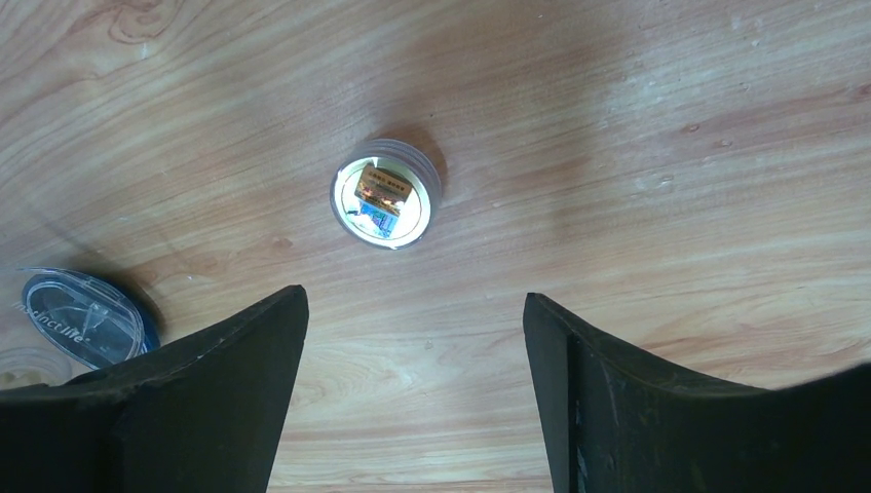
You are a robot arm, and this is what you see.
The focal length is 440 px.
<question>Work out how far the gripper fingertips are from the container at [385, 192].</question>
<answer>38 mm</answer>
